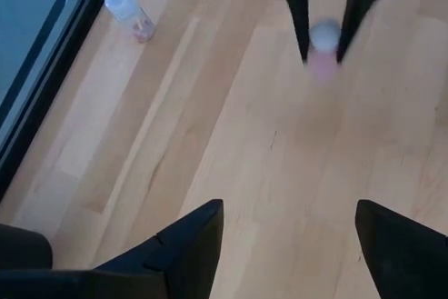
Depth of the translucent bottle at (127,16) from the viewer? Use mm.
about 368mm
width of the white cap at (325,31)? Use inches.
about 1.0in
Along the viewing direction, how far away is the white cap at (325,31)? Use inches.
about 9.2in
